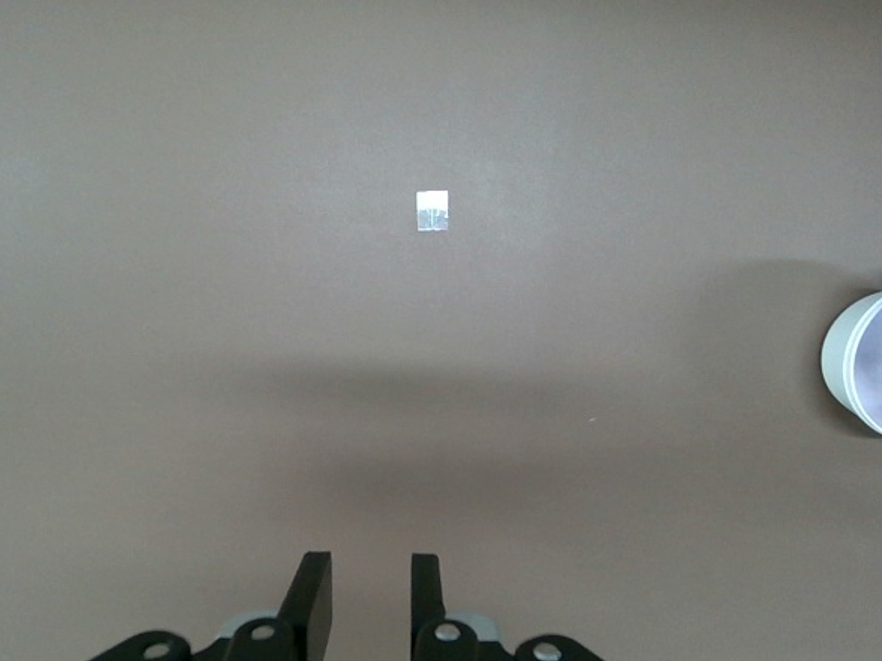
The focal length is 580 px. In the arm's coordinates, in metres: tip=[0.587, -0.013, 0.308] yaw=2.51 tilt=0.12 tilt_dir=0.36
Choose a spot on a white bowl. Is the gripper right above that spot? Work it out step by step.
White bowl: at (854, 341)
Spot straight below the gripper: (417, 371)
Gap right in the picture ~ 0.326 m
Gap up in the picture ~ 0.023 m
Picture right, in the arm's axes = (cos(yaw), sin(yaw)) = (cos(2.51), sin(2.51)) = (-0.807, 0.590)
Picture up, in the arm's axes = (-sin(yaw), cos(yaw)) = (-0.590, -0.807)
Move = gap right * picture right + gap up * picture up = 0.326 * (-0.807, 0.590) + 0.023 * (-0.590, -0.807) = (-0.277, 0.174) m
New position = tip + move = (0.587, -0.013) + (-0.277, 0.174) = (0.310, 0.161) m
Length of the move = sqrt((-0.277)**2 + 0.174**2) = 0.327 m
Lined up (within 0.02 m)? 0.327 >= 0.02, so no
